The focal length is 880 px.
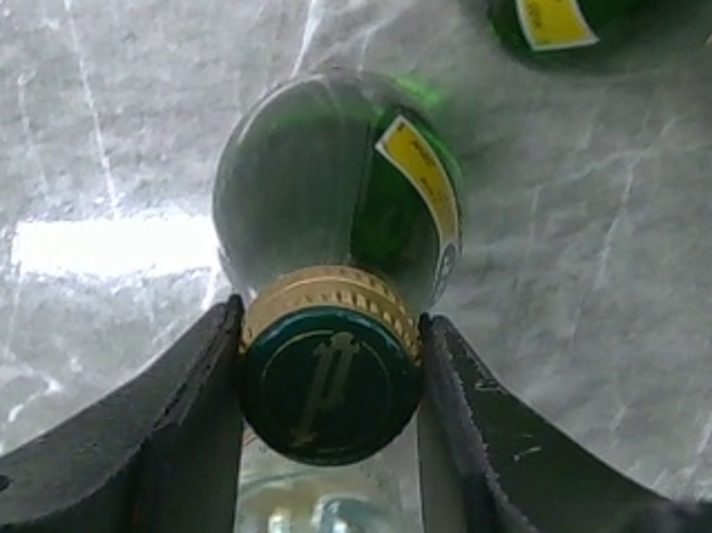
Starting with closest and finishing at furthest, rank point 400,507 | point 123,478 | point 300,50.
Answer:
point 400,507 < point 123,478 < point 300,50

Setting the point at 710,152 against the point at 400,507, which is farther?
the point at 710,152

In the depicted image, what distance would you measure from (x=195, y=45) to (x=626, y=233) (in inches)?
6.53

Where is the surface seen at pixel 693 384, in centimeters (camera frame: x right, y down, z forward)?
(12.9, 4.5, 33.3)

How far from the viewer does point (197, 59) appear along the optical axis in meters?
0.294

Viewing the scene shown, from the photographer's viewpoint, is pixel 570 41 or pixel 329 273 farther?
pixel 570 41

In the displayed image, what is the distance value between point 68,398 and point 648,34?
0.809ft

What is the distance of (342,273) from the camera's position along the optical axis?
144 millimetres

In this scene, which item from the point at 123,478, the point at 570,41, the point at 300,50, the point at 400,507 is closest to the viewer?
the point at 400,507

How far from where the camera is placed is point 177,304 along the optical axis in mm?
319

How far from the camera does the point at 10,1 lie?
287 millimetres

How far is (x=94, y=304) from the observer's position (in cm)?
31.9

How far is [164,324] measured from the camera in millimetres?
321

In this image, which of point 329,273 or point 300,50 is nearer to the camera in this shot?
point 329,273

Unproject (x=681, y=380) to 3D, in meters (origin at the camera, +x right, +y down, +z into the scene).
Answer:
(0.125, 0.043, 0.333)

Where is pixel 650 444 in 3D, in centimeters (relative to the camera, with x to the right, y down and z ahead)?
(11.5, 6.9, 34.1)

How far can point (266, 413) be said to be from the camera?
0.321 feet

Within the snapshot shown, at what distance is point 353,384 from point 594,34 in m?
0.108

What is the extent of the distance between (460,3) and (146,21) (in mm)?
106

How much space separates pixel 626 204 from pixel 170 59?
168 millimetres

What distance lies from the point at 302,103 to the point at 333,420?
0.141 m

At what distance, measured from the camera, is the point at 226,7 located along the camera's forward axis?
0.289m

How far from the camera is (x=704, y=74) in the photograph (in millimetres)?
299
